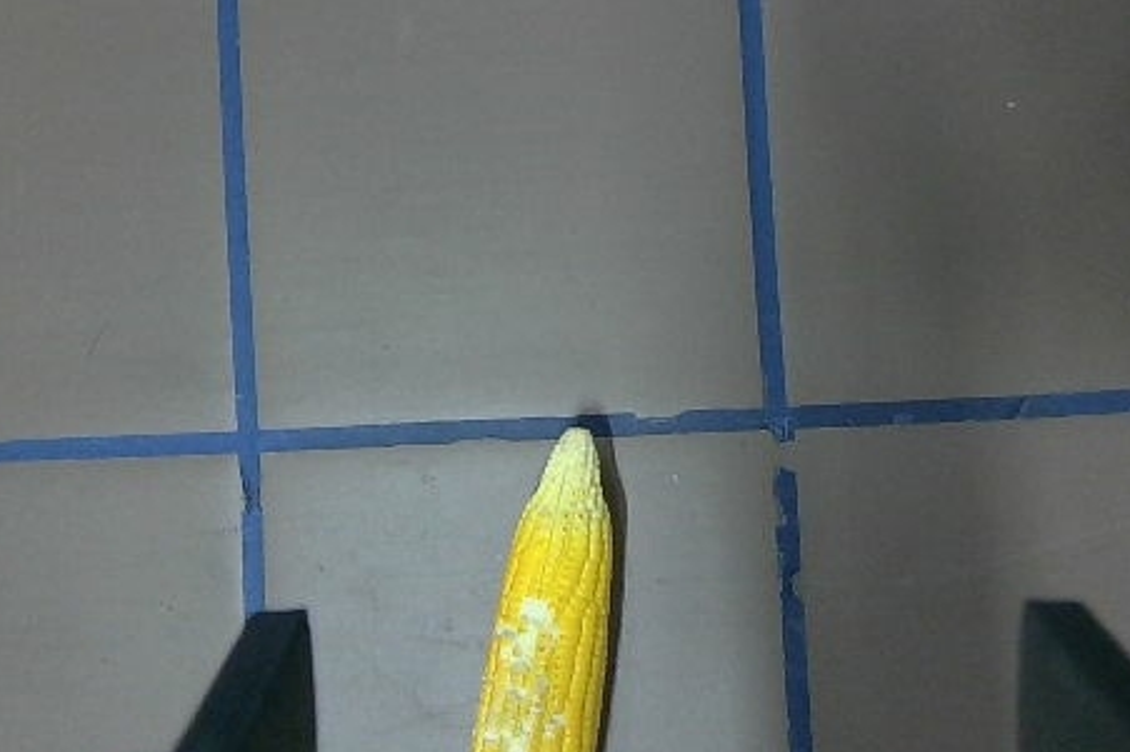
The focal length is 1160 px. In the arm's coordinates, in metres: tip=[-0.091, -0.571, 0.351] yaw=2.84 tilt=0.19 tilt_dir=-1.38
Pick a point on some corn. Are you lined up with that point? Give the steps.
Corn: pixel (536, 740)
Going straight down, the gripper lands at: (667, 393)
Offset right in the picture ≈ -0.056 m
Offset up in the picture ≈ -0.135 m
Picture right, in the arm's axes = (cos(yaw), sin(yaw)) = (cos(2.84), sin(2.84)) = (-0.955, 0.297)
Picture up, in the arm's axes = (-sin(yaw), cos(yaw)) = (-0.297, -0.955)
Move = offset right × picture right + offset up × picture up = -0.056 × (-0.955, 0.297) + (-0.135) × (-0.297, -0.955) = (0.094, 0.112) m
New position = tip + move = (-0.091, -0.571) + (0.094, 0.112) = (0.003, -0.459) m
Distance to move = √(0.094² + 0.112²) = 0.146 m
Lined up (within 0.02 m)? 0.146 ≥ 0.02, so no
